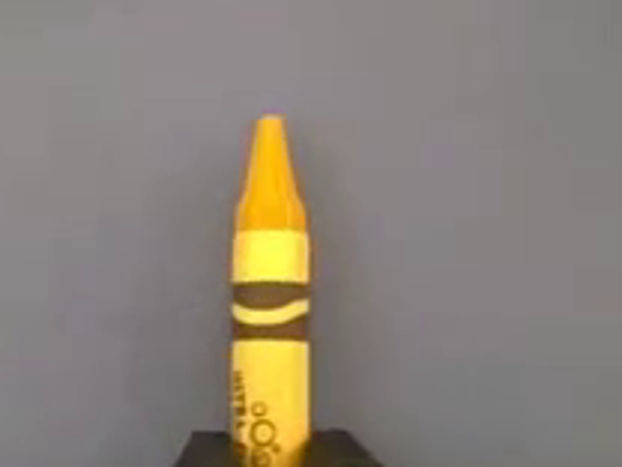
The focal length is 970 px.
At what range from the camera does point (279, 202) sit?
10.1 cm

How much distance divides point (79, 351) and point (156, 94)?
0.029 metres

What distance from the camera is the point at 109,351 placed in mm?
102

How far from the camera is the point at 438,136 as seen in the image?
109mm

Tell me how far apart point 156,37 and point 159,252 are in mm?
24

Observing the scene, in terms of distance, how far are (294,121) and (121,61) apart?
2.0cm

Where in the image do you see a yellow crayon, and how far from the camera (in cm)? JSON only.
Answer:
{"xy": [267, 426], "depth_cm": 9.7}

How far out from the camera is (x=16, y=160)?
0.341 feet

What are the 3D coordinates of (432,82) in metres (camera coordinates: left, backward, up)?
(-0.013, -0.110, 0.016)

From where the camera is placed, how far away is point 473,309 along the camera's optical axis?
0.106m

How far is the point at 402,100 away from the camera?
0.358 feet

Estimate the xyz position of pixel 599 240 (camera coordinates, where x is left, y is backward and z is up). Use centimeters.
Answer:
(-3.0, -10.9, -0.1)

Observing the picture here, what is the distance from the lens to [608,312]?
107 millimetres

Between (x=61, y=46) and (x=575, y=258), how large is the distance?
0.060 m

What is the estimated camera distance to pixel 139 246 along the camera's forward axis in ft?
0.340
